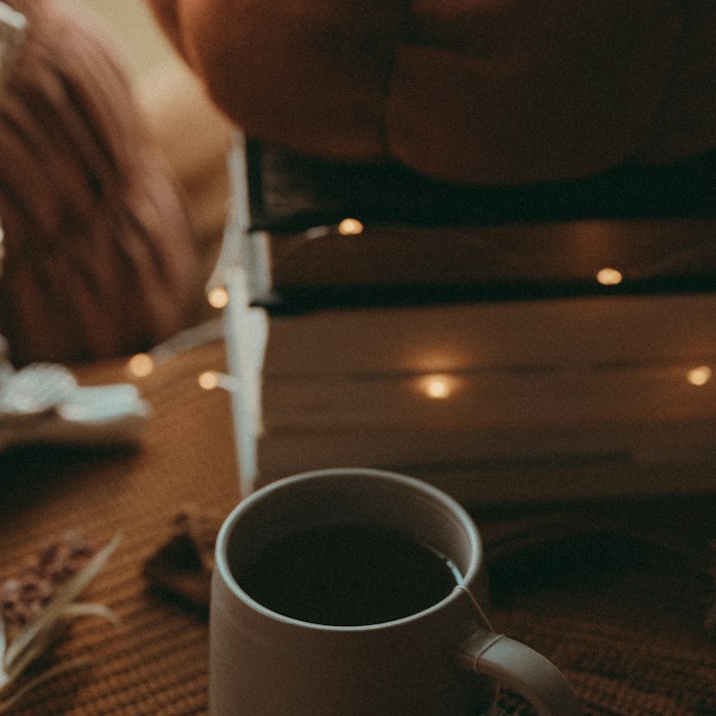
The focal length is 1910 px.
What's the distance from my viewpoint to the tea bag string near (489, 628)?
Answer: 0.509m.
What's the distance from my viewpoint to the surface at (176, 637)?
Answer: 0.619m.
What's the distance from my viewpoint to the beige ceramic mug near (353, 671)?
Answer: 0.495m.
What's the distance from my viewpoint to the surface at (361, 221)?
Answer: 0.611m.
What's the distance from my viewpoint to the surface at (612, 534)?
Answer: 0.637m.
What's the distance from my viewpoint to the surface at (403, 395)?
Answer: 0.633m.
